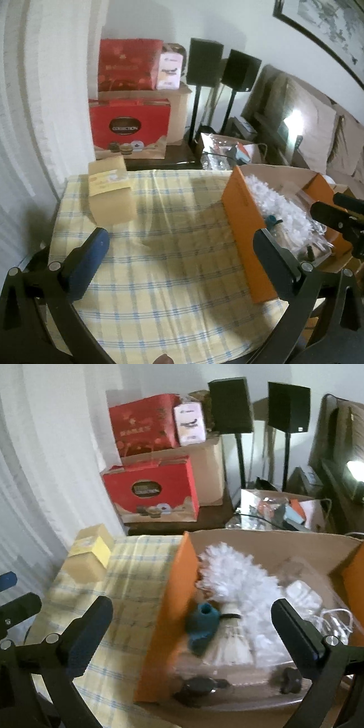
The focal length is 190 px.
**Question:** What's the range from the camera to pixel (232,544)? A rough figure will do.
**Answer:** Its depth is about 28 cm.

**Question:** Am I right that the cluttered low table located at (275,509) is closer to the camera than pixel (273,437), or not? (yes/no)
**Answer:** Yes

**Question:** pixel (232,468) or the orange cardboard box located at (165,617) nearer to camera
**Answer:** It's the orange cardboard box located at (165,617).

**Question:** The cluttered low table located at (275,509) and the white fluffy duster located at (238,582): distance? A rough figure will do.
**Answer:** Approximately 51 cm.

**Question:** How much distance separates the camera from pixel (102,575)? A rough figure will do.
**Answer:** About 37 cm from the camera.

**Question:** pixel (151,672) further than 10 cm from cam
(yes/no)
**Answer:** Yes

